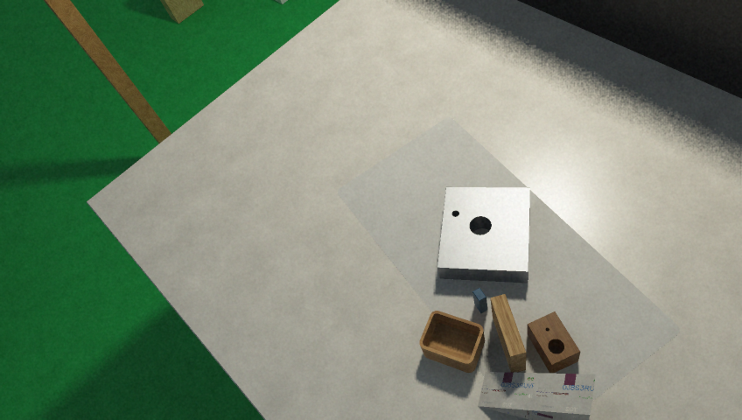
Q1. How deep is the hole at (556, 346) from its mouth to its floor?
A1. 3.2 centimetres

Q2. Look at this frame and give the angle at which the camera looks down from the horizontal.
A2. 55°

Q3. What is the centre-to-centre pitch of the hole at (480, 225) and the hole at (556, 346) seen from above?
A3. 23.9 centimetres

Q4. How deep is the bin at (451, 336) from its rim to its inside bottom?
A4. 4.1 centimetres

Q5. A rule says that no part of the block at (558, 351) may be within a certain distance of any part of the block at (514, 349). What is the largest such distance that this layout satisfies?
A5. 2.0 centimetres

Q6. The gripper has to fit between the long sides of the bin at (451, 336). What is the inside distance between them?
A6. 5.6 centimetres

